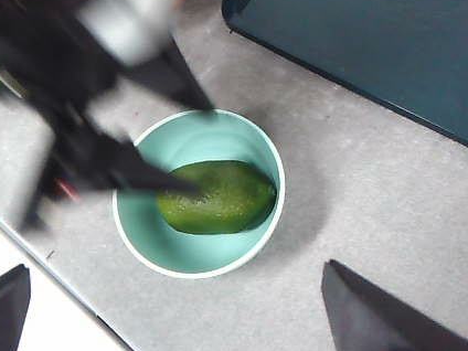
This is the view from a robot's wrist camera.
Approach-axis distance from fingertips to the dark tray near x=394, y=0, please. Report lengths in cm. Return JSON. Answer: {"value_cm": 31.2}
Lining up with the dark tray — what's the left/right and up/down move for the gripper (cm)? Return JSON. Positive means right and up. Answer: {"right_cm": 17.3, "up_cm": 4.5}
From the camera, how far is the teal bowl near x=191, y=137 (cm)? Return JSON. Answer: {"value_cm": 37.6}
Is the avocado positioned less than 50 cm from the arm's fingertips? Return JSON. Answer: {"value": true}
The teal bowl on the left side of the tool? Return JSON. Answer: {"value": false}
